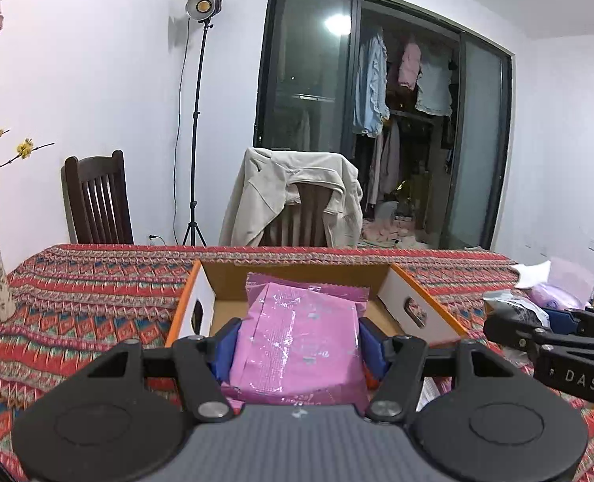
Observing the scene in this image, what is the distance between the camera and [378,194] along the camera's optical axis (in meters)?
3.388

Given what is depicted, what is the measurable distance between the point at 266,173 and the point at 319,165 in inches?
8.82

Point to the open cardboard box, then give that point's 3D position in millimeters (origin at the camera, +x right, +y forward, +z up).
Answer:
(418, 304), at (176, 397, -91)

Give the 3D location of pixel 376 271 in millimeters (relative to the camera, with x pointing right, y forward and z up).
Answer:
(136, 492, -51)

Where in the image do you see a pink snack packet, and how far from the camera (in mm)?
(299, 344), 126 mm

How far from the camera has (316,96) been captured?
6.389ft

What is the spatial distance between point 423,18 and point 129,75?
2.281 m

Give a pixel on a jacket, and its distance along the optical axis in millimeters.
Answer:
(295, 194), 1222 millimeters

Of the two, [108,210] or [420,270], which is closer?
[420,270]

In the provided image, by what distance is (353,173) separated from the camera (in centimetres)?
123.8

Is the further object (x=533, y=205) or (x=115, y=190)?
(x=533, y=205)

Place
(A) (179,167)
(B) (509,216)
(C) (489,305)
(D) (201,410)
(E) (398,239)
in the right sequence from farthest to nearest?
(E) (398,239)
(B) (509,216)
(A) (179,167)
(C) (489,305)
(D) (201,410)

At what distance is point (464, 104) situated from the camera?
6.697ft

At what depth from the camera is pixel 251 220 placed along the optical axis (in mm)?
1176

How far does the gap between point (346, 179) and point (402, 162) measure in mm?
2740

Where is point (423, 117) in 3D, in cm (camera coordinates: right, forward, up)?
(155.5, 321.2, 154.9)

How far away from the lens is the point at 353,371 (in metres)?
0.114

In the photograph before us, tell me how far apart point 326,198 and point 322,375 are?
46.12 inches

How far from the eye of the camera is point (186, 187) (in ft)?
5.643

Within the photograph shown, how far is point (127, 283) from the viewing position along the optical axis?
479 millimetres
